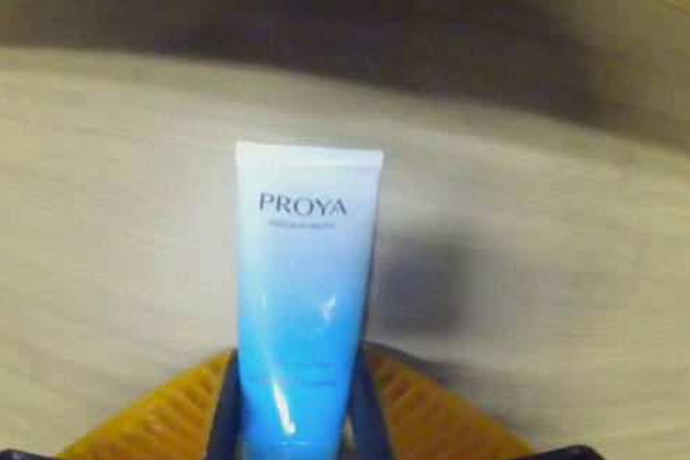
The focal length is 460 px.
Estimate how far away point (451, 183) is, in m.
0.153
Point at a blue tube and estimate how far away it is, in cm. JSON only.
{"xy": [306, 186], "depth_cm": 10.8}
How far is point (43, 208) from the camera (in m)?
0.159
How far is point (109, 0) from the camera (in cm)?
18.2
